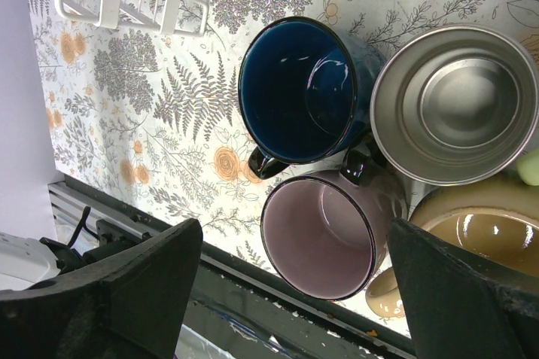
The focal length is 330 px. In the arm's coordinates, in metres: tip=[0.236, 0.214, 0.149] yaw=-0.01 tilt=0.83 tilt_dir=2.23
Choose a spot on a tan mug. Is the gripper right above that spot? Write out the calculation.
Tan mug: pixel (469, 208)
Spot straight below the gripper: (355, 190)
Error right in the picture ≈ 0.065 m
Error up in the picture ≈ 0.003 m
Picture right, in the arm's axes = (cos(yaw), sin(yaw)) = (cos(-0.01), sin(-0.01)) = (1.000, -0.010)
Picture up, in the arm's axes = (-sin(yaw), cos(yaw)) = (0.010, 1.000)
Move = error right × picture right + error up × picture up = 0.065 × (1.000, -0.010) + 0.003 × (0.010, 1.000) = (0.065, 0.002) m
Target = tip + move = (0.236, 0.214) + (0.065, 0.002) = (0.301, 0.216) m
Length of the move = √(0.065² + 0.002²) = 0.065 m
Lined up (within 0.02 m)? 0.065 ≥ 0.02, so no
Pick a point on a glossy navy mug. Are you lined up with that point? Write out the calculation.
Glossy navy mug: pixel (312, 68)
Spot straight below the gripper: (355, 190)
Error right in the picture ≈ -0.070 m
Error up in the picture ≈ 0.079 m
Picture right, in the arm's axes = (cos(yaw), sin(yaw)) = (cos(-0.01), sin(-0.01)) = (1.000, -0.010)
Picture up, in the arm's axes = (-sin(yaw), cos(yaw)) = (0.010, 1.000)
Move = error right × picture right + error up × picture up = -0.070 × (1.000, -0.010) + 0.079 × (0.010, 1.000) = (-0.069, 0.080) m
Target = tip + move = (0.236, 0.214) + (-0.069, 0.080) = (0.167, 0.294) m
Length of the move = √((-0.069)² + 0.080²) = 0.106 m
Lined up (within 0.02 m)? 0.106 ≥ 0.02, so no
